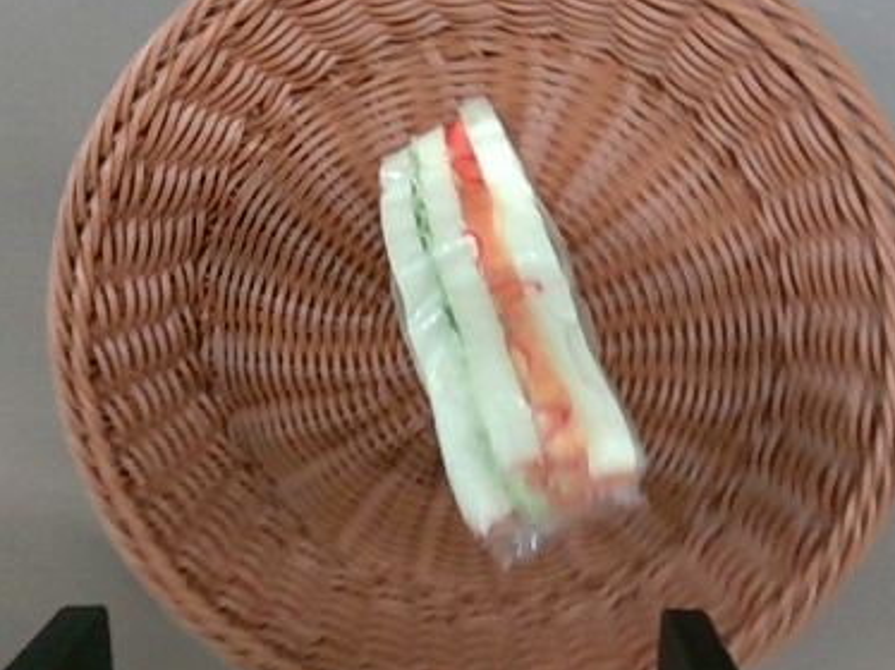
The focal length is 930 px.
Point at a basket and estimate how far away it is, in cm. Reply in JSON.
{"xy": [168, 218], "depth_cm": 33.3}
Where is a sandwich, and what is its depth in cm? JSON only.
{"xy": [503, 326], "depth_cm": 25.7}
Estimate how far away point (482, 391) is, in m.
0.246
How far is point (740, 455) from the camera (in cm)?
34.7
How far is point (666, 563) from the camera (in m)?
0.355
